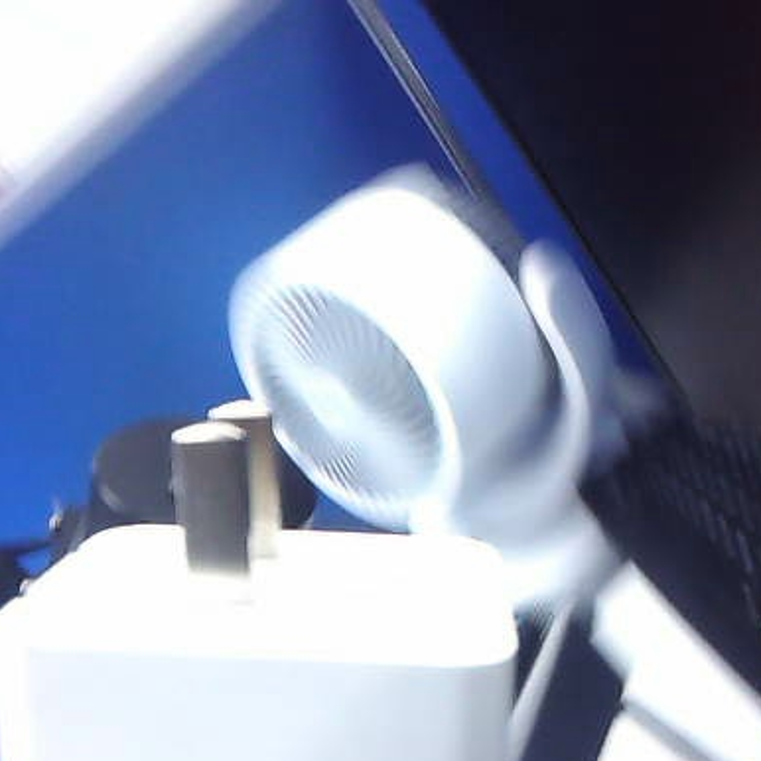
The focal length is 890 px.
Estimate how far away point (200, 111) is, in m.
0.635
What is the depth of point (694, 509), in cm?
54.6
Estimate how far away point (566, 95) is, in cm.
30.3
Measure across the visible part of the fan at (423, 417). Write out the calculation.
Physical span ≈ 20.7 cm
Endpoints: (363, 516), (530, 247)
Span in the image = sqrt((530 - 363)^2 + (516 - 247)^2) = 317 px
